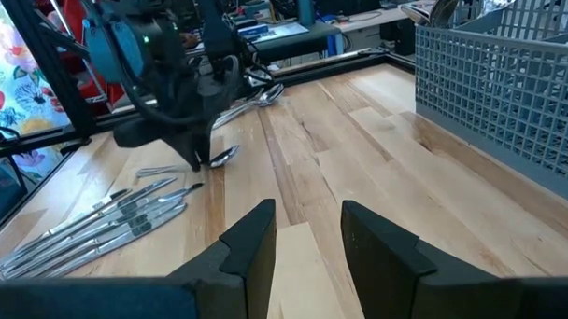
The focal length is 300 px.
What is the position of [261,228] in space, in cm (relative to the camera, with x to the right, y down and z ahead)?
(-0.6, 1.8, 7.9)

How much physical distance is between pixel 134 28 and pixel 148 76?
0.047m

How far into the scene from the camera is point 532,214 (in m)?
0.267

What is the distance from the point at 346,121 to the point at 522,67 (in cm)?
25.2

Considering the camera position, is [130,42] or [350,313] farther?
[130,42]

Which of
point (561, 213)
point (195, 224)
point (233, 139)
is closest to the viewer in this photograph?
point (561, 213)

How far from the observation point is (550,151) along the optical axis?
0.278m

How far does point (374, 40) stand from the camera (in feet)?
10.424

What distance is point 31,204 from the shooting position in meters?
0.454

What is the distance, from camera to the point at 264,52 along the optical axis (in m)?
1.021

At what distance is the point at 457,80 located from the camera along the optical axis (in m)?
0.374

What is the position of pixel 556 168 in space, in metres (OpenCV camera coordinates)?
(0.249, 0.008, 0.276)

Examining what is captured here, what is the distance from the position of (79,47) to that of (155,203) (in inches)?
16.70

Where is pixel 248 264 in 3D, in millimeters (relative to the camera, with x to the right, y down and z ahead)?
(-7, 21, 61)

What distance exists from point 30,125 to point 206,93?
1910 millimetres

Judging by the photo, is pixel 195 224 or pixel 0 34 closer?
pixel 195 224

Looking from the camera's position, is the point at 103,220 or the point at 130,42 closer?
the point at 130,42

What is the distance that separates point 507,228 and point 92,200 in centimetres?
50.3

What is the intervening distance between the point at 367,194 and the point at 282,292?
145 millimetres

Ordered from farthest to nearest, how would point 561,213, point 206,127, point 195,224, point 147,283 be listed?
point 206,127, point 195,224, point 561,213, point 147,283

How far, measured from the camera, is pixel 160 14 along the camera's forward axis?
0.339 metres

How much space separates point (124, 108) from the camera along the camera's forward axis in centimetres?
75.3

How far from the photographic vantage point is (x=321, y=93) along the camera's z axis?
0.644 meters
